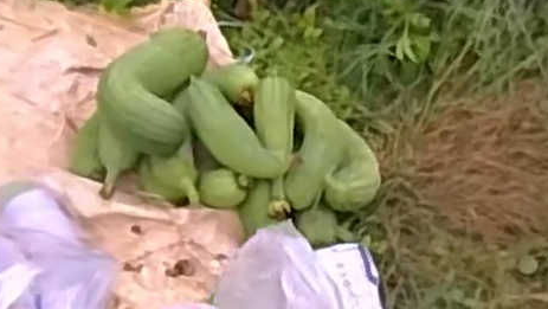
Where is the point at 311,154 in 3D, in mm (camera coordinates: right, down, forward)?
(44, 0, 1033)

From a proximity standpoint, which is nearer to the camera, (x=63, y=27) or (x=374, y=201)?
(x=374, y=201)

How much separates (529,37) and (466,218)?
1.012ft

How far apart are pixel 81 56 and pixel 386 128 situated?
44.3 centimetres

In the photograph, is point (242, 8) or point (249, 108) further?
point (242, 8)

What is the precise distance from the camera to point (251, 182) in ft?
3.322

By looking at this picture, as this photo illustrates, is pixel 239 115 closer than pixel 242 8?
Yes

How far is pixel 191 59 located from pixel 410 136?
304 mm

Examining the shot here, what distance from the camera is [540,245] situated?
989mm

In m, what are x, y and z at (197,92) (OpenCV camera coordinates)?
(-0.089, -0.071, 1.050)

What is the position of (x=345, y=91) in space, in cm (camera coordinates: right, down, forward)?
(9.4, -8.3, 116.8)

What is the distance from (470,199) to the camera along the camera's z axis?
3.547ft

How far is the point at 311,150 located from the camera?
3.401 feet

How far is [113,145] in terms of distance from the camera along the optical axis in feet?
3.527

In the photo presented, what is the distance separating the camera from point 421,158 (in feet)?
3.766

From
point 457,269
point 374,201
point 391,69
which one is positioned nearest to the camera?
point 457,269

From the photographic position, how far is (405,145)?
1.161 m

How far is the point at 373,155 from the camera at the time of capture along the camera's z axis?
1.107 m

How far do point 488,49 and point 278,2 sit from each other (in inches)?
12.93

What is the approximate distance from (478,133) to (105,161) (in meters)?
0.483

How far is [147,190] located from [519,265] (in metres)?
0.447

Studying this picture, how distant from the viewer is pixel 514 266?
97.9 cm

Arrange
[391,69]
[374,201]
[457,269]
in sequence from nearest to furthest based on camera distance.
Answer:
[457,269], [374,201], [391,69]
